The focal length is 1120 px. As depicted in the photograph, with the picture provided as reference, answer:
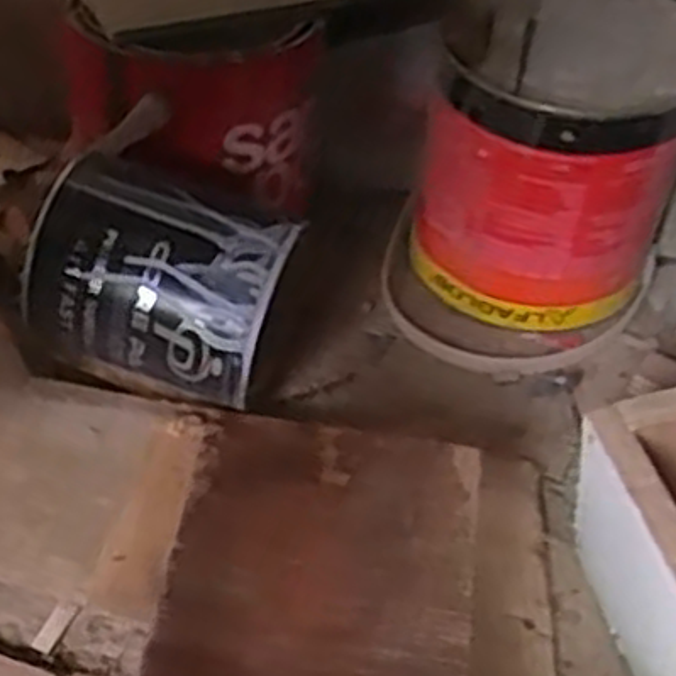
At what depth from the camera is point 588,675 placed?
52.2cm

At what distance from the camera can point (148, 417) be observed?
58.2cm

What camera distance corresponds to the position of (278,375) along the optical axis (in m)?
0.647

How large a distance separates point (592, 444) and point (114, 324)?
9.58 inches

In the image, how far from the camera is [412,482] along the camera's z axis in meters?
0.486

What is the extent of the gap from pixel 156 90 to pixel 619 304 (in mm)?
312

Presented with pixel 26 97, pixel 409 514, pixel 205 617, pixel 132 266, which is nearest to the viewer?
pixel 205 617

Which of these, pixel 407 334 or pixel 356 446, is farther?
pixel 407 334

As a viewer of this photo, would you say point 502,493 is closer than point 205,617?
No

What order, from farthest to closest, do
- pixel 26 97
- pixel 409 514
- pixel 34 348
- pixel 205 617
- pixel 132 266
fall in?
1. pixel 26 97
2. pixel 34 348
3. pixel 132 266
4. pixel 409 514
5. pixel 205 617

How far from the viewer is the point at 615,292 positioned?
70.0 centimetres

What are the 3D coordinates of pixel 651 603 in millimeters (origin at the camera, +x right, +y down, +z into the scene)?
(132, 112, 476)

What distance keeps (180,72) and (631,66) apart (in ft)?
0.851

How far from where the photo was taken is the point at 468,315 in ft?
2.311

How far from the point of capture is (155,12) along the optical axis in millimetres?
615

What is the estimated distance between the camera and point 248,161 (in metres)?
0.642

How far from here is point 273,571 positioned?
0.439 metres

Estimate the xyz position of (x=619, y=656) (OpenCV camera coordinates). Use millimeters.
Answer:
(132, 150, 529)

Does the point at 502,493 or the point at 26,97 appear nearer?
the point at 502,493

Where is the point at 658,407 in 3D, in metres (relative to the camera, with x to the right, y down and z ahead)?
(0.143, 0.031, 0.513)

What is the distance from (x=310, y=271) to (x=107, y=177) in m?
0.160

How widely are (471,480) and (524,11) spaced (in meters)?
0.319

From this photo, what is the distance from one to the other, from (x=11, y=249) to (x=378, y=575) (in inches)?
13.75
